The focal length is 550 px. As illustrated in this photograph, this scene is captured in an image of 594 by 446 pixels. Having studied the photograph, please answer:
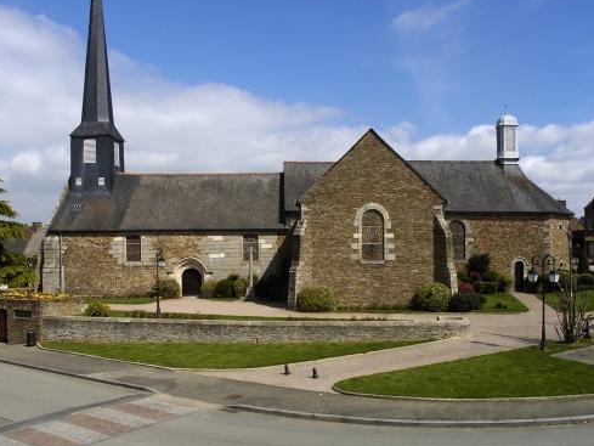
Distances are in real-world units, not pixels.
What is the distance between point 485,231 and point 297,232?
13151mm

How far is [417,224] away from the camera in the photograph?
26.3 meters

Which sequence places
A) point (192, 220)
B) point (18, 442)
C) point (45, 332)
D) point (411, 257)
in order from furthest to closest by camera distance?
point (192, 220) > point (411, 257) > point (45, 332) > point (18, 442)

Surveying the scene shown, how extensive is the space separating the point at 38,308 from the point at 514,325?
18.9m

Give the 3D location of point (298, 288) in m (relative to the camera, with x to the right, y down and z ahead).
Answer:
(0.06, 3.09, 25.61)

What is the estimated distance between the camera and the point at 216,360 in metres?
17.1

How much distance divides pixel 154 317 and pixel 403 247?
468 inches

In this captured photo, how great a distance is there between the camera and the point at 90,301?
76.7 ft

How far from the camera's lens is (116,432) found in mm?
10809

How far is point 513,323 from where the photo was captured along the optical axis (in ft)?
72.1

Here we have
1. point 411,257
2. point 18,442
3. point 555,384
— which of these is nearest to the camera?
point 18,442

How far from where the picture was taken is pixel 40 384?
15246 millimetres

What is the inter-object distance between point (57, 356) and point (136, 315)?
4462mm

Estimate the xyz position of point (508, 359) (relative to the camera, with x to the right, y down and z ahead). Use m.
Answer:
(6.16, 3.97, 15.71)

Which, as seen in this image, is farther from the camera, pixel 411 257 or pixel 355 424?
pixel 411 257

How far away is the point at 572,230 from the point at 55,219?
65.6m

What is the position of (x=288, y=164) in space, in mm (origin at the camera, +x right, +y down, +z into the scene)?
(-515, -3559, 34234)

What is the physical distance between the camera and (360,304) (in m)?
26.1

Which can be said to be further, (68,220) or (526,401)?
(68,220)

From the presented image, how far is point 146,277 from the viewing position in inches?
1274

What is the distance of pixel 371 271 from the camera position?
26231mm

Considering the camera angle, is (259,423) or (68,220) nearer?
(259,423)

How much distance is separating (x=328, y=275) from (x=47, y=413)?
15927 mm
